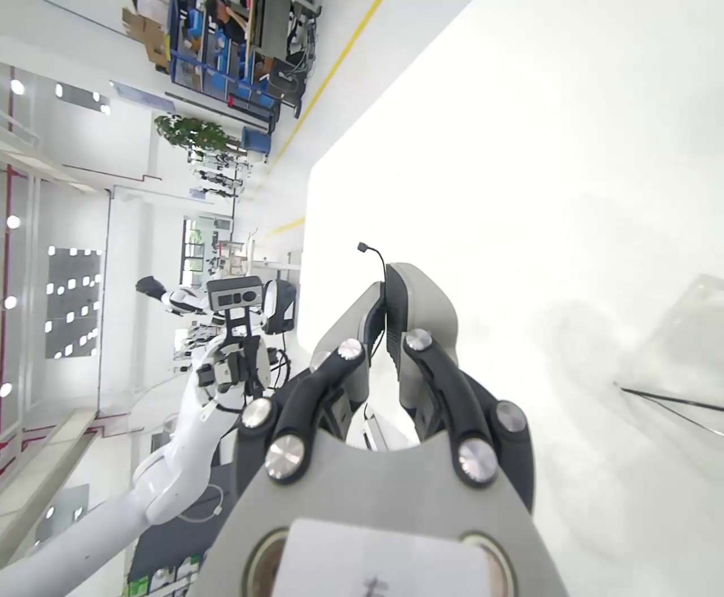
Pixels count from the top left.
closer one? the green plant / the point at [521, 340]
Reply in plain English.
The point at [521, 340].

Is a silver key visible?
No.

